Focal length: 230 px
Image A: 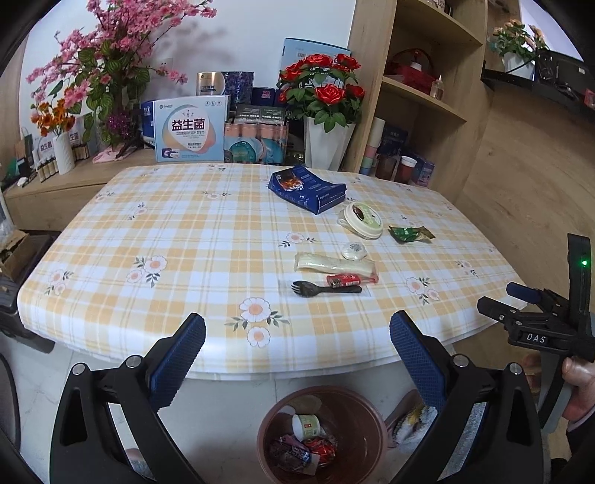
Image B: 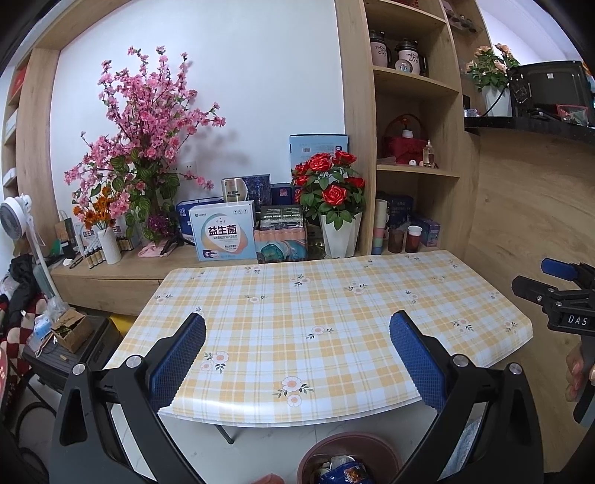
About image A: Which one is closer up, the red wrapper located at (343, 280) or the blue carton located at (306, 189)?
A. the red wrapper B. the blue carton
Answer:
A
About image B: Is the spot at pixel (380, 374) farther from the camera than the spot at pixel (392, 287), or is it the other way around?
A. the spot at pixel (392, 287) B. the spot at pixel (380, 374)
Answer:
A
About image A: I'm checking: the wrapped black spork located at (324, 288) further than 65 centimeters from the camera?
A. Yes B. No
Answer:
B
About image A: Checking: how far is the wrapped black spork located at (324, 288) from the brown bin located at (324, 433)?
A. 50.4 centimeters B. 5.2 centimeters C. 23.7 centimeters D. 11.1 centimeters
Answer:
A
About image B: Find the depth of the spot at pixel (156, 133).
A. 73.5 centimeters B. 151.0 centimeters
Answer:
A
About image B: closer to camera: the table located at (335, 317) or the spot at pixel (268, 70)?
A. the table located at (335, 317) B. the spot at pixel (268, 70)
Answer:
A
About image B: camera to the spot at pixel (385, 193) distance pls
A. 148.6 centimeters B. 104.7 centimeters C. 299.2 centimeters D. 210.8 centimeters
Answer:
B
